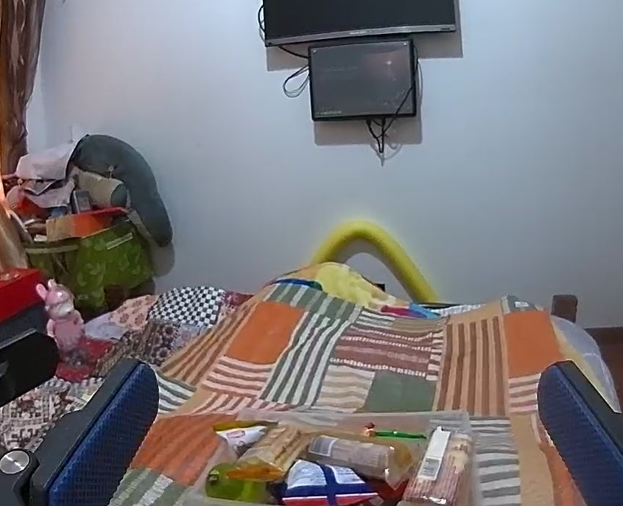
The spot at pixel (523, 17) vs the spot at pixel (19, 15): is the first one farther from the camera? No.
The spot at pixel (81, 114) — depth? 1.99 m.
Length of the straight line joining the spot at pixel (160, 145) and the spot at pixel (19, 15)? 1.08 m.
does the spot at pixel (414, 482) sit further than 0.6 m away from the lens No.
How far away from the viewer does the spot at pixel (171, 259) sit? 2.07 m.
